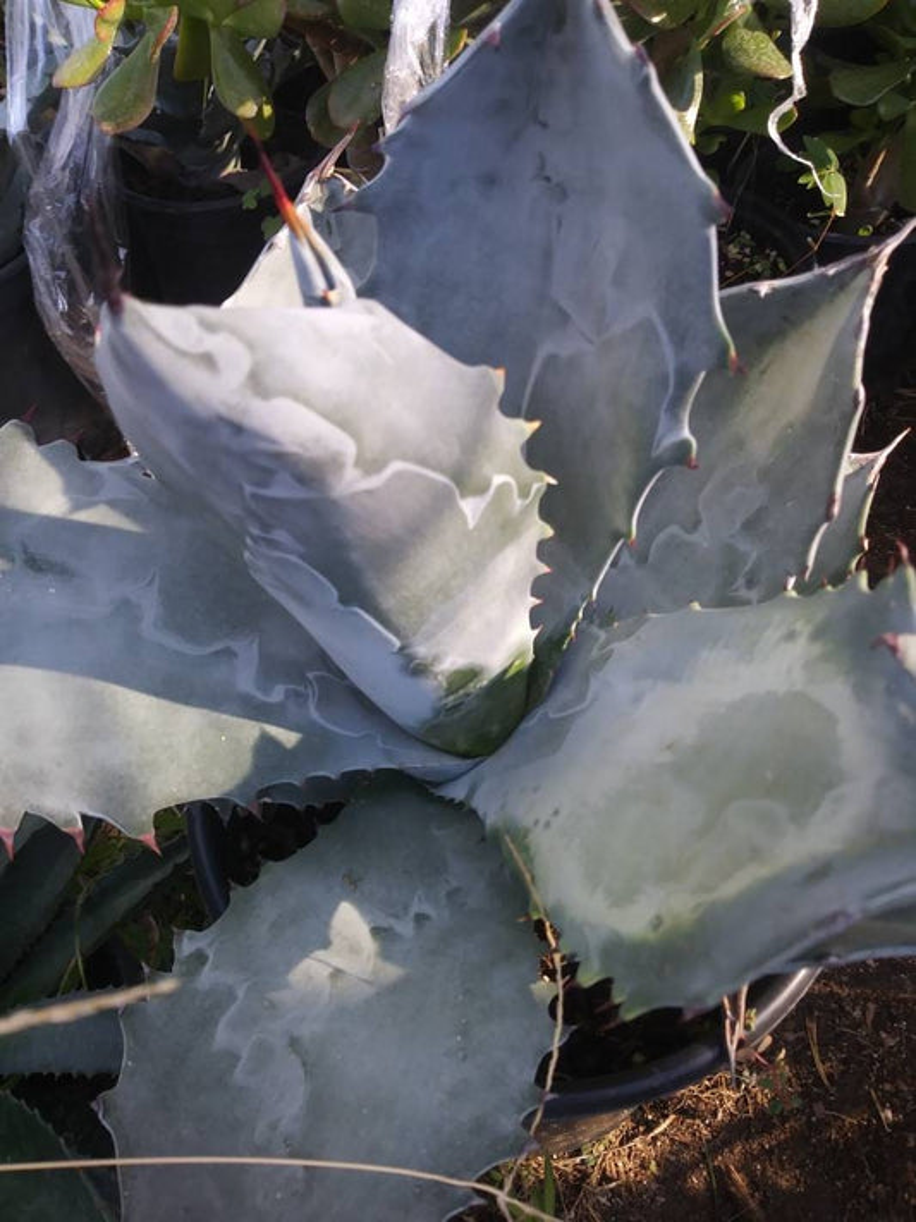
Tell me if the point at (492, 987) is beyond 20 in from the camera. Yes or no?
Yes.
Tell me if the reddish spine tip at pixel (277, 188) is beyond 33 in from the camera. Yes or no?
No.
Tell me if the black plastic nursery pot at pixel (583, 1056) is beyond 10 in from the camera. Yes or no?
Yes.
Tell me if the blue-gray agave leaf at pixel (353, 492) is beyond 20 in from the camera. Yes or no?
Yes.
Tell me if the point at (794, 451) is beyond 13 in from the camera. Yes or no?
Yes.
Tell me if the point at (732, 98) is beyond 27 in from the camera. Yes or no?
Yes.
